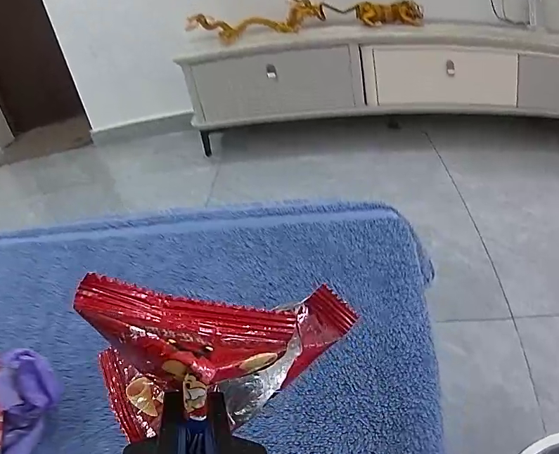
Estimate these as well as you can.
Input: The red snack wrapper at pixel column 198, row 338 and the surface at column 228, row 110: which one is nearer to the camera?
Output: the red snack wrapper at pixel column 198, row 338
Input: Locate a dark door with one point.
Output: column 2, row 9
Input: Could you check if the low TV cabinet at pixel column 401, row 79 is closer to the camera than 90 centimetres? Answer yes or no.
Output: no
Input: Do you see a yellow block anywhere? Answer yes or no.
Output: no
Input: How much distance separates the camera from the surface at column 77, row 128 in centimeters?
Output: 228 centimetres
